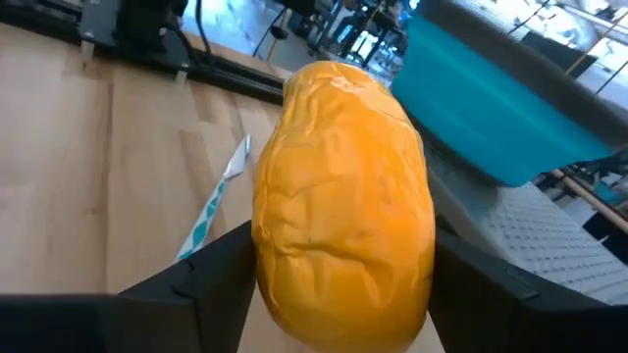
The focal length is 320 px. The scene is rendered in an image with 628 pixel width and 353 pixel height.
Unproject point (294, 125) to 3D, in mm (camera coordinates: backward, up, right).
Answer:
(-94, 16, -5)

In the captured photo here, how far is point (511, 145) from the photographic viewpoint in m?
0.203

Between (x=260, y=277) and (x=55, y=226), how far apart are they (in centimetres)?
20.3

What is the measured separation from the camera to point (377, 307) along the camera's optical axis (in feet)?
0.245

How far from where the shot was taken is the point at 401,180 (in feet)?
0.273

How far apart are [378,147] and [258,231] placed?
39mm

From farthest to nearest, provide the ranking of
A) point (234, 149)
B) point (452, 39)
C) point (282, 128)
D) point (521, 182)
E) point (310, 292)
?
1. point (234, 149)
2. point (521, 182)
3. point (452, 39)
4. point (282, 128)
5. point (310, 292)

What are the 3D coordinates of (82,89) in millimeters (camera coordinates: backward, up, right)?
(-325, 92, -237)

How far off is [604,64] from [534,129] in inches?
173.48

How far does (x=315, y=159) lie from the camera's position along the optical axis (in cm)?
8.2

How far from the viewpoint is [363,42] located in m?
4.508

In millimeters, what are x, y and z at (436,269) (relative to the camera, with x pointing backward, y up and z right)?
(-87, -25, 34)

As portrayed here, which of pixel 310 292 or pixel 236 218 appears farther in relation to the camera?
pixel 236 218

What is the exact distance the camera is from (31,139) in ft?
0.824

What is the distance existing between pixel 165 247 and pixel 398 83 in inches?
8.89

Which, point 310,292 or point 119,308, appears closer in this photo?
point 119,308

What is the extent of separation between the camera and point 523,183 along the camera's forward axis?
237 mm

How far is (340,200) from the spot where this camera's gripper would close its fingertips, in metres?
0.035

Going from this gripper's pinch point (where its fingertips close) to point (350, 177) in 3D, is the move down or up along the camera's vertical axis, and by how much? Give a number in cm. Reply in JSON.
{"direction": "up", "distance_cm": 1.9}

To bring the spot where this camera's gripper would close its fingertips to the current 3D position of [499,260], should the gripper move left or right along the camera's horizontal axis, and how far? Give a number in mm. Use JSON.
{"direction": "right", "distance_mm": 34}

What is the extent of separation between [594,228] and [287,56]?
10.961ft

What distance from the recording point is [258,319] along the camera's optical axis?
238 mm

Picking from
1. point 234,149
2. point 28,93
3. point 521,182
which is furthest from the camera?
point 234,149

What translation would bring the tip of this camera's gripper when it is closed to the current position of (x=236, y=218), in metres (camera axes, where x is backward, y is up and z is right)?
(-0.194, -0.019, -0.082)

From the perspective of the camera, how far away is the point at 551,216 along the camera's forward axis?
277mm
